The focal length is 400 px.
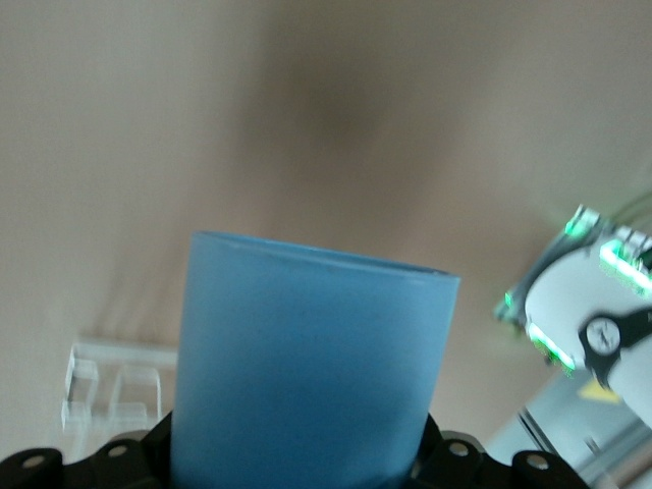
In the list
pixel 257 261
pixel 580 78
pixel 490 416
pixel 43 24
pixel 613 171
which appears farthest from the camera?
pixel 490 416

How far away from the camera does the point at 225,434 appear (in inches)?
3.50

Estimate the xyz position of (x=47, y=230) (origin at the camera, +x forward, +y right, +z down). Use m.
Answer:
(0.358, -0.258, -0.017)

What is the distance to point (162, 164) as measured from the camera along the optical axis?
352 mm

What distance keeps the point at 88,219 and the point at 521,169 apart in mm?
457

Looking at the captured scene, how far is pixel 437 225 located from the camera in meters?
0.467

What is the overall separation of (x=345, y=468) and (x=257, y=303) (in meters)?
0.044

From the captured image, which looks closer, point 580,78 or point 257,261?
point 257,261

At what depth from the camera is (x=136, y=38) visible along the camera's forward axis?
298 mm

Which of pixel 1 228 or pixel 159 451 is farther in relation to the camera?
pixel 1 228

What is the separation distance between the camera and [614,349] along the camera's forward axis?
0.459 m

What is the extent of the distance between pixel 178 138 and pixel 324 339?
1.029ft

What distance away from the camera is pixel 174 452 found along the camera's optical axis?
0.102 m

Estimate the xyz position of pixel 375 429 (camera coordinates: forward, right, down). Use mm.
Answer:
(91, 11, 42)

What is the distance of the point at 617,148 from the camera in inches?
18.57

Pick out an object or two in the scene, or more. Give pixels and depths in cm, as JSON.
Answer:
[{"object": "cup", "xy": [310, 373], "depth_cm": 8.4}]

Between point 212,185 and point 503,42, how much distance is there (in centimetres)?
30.6

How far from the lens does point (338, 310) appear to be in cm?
8.2
